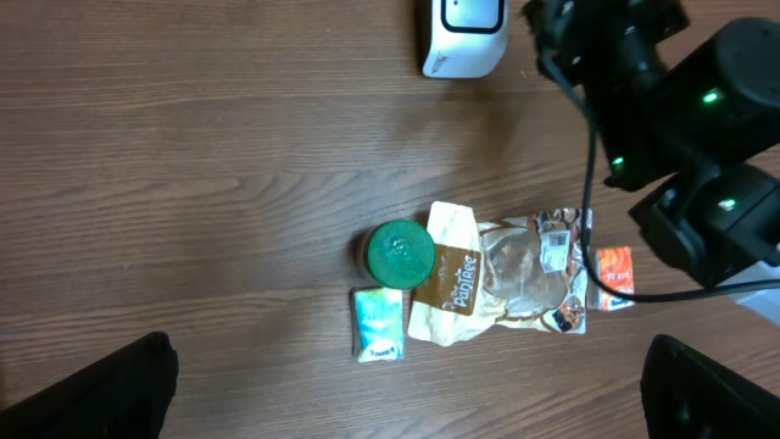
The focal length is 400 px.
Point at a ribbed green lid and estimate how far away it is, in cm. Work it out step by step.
Position in the image: (402, 248)
Edge pixels: (366, 254), (434, 254)
Span in the image = 434 − 366 = 68 px
Actual span ≈ 6.5 cm
Distance = focal length × actual span / span in the image = 400 × 6.5 / 68 = 38.2 cm
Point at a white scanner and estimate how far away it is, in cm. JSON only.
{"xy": [464, 24], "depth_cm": 42.4}
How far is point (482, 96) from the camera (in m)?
0.497
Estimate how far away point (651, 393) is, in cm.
8.7
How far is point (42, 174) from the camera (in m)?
0.385
